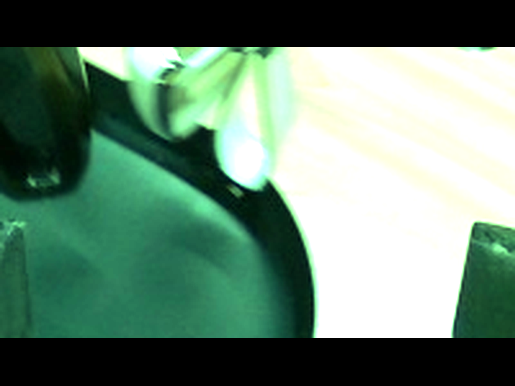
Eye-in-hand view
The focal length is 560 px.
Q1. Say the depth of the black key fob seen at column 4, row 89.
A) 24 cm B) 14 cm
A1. B

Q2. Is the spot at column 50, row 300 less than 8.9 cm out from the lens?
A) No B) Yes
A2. A

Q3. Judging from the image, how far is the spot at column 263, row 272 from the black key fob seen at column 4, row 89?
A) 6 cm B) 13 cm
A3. B

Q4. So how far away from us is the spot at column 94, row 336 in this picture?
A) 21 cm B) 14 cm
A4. A

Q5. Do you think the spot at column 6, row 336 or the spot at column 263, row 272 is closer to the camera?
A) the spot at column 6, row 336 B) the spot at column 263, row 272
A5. A

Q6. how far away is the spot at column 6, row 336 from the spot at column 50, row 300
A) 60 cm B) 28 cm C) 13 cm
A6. C

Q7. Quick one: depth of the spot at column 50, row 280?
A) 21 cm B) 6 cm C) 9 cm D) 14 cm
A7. A

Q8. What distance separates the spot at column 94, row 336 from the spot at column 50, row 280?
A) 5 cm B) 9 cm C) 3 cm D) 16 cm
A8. C

